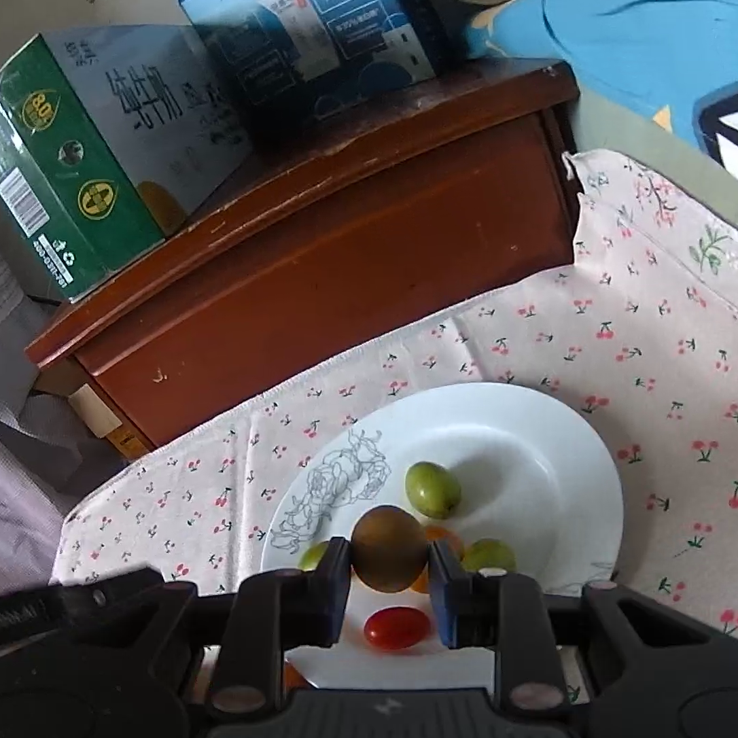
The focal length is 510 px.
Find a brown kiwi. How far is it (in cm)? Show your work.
Pixel: (387, 537)
Opposite edges: (389, 505), (389, 592)
Size in pixels = 592 - 505 = 87 px
Physical size: about 2.5 cm
Depth = focal length * physical size / size in pixels = 510 * 2.5 / 87 = 14.7 cm
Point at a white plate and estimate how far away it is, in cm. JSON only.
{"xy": [538, 478], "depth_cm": 26.7}
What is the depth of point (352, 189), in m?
0.334
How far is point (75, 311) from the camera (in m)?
0.345
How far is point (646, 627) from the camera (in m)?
0.072
